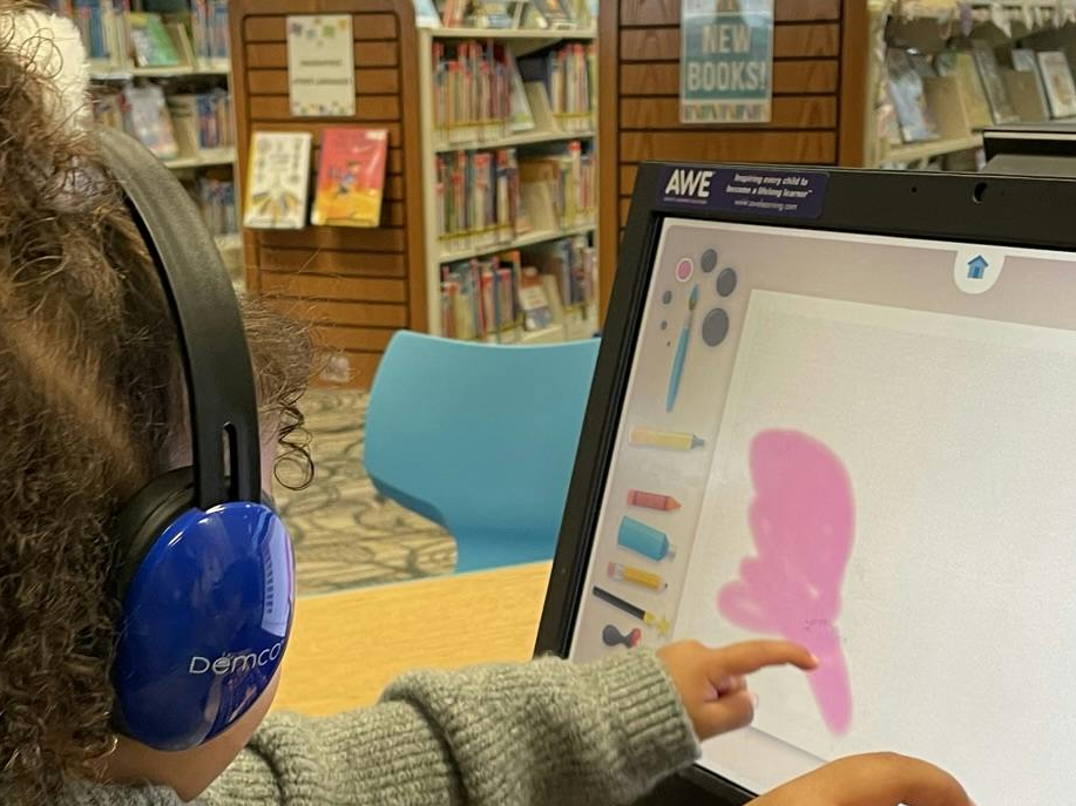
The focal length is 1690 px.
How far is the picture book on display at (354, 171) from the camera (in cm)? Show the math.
Opposite edges: (356, 126), (345, 227)
True span ≈ 28.6 cm
Span in the image = √((356 − 345)² + (227 − 126)²) = 102 px
Distance from the camera = focal length × true span ÷ span in the image = 1690 × 28.6 ÷ 102 = 473.9 cm
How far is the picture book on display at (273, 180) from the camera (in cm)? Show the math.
Opposite edges: (281, 130), (273, 230)
True span ≈ 28.6 cm
Span in the image = √((281 − 273)² + (230 − 130)²) = 100 px
Distance from the camera = focal length × true span ÷ span in the image = 1690 × 28.6 ÷ 100 = 483.3 cm
